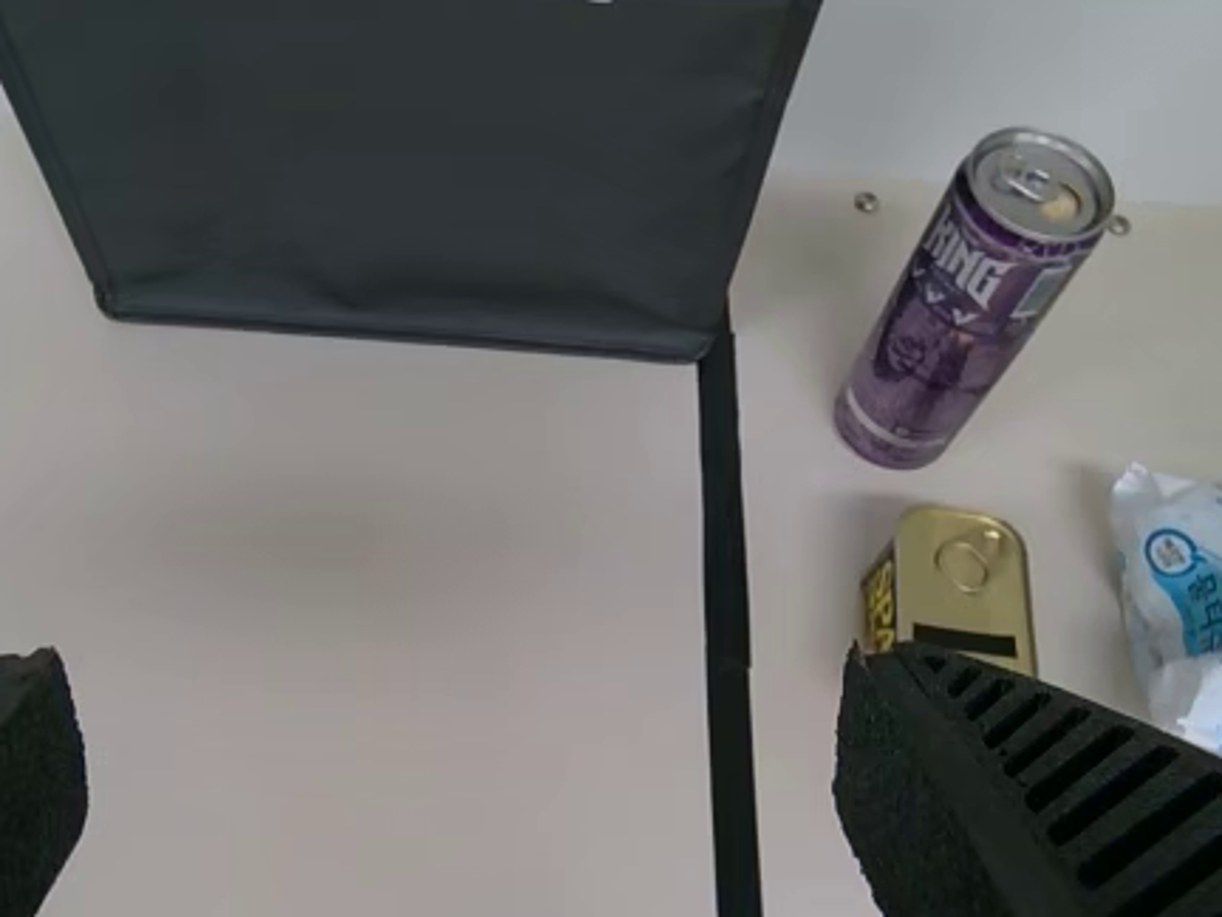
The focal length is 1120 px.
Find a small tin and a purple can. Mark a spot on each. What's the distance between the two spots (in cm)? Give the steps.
Small tin: at (949, 581), depth ≈ 44.9 cm
Purple can: at (1031, 199), depth ≈ 39.6 cm
Difference across the image ≈ 13.6 cm
Depth difference = 44.9 - 39.6 = 5.3 cm
Distance = √(difference across the image² + depth difference²) = √(13.6² + 5.3²) = 14.6 cm
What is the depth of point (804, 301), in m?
0.56
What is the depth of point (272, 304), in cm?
52.1
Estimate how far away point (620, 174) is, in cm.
44.6
